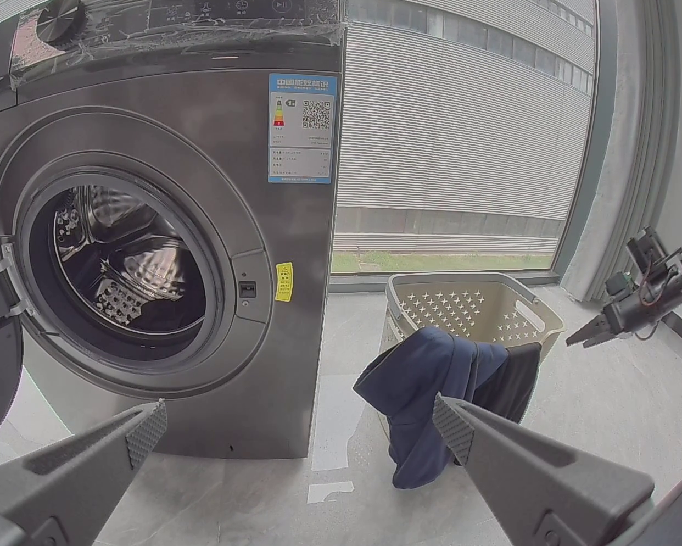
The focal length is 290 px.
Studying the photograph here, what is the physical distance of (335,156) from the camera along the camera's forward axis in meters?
0.283

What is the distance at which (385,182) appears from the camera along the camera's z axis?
1.127m

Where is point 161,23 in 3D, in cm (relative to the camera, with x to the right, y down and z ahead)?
(-15.7, -23.5, 17.5)

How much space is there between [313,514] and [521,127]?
1599 millimetres

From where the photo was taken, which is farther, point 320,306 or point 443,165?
point 443,165

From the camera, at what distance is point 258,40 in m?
0.208

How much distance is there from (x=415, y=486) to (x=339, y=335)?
22.00 inches

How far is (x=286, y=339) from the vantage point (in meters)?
0.388

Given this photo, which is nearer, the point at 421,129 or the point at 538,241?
the point at 421,129

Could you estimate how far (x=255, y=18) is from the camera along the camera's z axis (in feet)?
0.638

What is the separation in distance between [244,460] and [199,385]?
0.904 ft

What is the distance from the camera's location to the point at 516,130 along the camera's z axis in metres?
1.140

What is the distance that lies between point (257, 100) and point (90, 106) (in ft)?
0.606

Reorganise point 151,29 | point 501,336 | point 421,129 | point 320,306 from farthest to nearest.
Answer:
1. point 421,129
2. point 501,336
3. point 320,306
4. point 151,29

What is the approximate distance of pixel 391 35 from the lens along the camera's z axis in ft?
2.829

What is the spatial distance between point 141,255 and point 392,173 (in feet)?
3.093

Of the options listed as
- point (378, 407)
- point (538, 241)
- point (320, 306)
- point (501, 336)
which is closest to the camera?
point (320, 306)

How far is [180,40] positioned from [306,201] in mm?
208

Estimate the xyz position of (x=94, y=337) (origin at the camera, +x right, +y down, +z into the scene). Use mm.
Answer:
(-407, 115, 364)

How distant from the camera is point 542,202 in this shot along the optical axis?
53.76 inches

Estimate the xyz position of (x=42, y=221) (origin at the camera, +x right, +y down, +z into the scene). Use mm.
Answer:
(-416, -70, 264)

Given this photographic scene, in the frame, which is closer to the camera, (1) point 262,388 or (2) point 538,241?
(1) point 262,388

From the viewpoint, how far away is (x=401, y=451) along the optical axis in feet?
1.681
